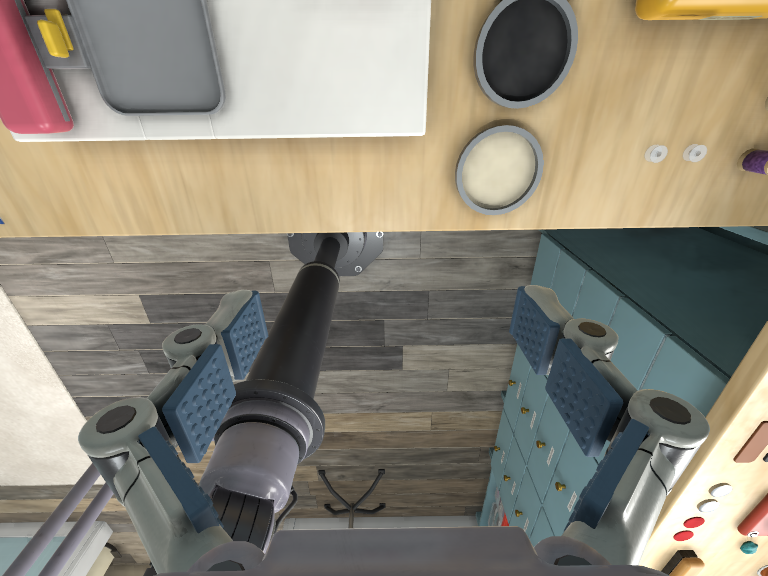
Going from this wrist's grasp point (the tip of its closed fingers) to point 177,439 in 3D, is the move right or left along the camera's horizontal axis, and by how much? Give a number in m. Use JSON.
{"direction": "left", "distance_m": 0.056}

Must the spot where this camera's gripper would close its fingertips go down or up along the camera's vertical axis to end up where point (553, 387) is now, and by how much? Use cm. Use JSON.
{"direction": "down", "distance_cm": 2.2}

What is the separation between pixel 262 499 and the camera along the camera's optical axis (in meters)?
0.399

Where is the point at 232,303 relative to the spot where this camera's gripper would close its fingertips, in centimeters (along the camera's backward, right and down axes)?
(1.5, -5.8, -0.4)

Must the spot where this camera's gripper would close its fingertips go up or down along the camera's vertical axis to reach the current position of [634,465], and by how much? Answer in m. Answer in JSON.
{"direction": "down", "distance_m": 0.026}

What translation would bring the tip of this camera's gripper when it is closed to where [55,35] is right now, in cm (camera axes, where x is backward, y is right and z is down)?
(-15.5, -28.8, -23.0)

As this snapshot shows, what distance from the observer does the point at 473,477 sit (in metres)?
2.047

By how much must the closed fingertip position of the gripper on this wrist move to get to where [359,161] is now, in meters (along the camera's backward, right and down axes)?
(-0.303, -0.034, -0.176)

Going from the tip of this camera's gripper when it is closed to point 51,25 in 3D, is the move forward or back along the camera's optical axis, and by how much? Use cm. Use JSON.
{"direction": "forward", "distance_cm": 15.2}

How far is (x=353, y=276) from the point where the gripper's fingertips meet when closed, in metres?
1.254

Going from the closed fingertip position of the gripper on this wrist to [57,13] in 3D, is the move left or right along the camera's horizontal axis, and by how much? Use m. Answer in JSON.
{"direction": "left", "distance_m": 0.287}

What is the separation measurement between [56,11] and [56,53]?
0.116 feet

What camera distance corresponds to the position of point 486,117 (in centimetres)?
41.9

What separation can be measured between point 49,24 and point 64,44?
0.015m

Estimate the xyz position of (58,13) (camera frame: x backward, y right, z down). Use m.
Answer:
(-0.296, -0.285, -0.241)

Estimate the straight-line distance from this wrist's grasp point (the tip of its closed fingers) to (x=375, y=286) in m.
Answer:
1.270

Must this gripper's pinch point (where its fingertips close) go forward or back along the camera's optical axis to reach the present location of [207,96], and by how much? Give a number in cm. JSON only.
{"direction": "forward", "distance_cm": 20.2}

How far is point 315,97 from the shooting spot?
347 millimetres

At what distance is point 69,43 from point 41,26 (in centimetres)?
2.0

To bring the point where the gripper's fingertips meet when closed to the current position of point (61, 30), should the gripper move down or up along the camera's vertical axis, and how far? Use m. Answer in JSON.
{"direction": "up", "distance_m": 0.239}
